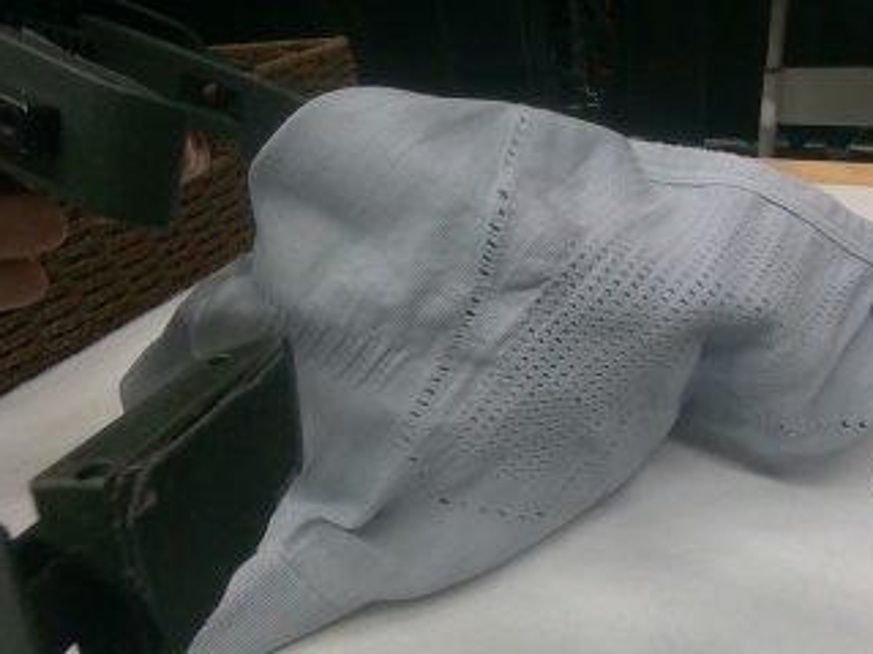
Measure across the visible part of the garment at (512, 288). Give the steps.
Physical size ≈ 14.1 cm
Endpoints: (444, 98), (590, 506)
Size in the image = √((590 - 444)² + (506 - 98)²) = 433 px
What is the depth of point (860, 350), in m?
0.193
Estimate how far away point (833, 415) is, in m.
0.201
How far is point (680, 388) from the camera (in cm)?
19.8
